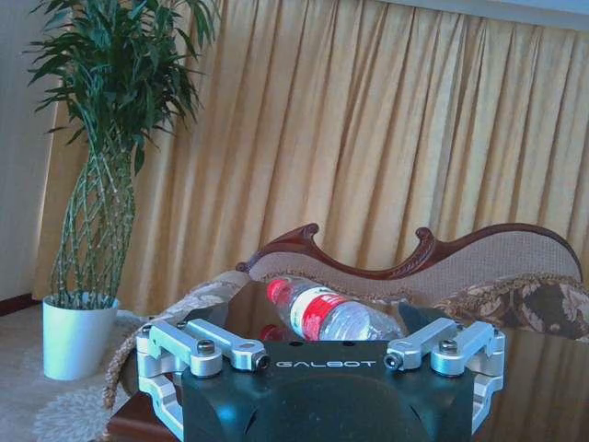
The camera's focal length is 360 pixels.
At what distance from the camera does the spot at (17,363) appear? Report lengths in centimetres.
around 172.7 cm
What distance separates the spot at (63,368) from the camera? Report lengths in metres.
around 1.657 m
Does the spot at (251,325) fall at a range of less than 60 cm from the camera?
yes
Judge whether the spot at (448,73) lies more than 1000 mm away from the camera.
yes
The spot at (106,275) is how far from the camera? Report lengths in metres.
around 1.845 m
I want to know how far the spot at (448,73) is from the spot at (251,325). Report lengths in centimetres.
around 235.6 cm
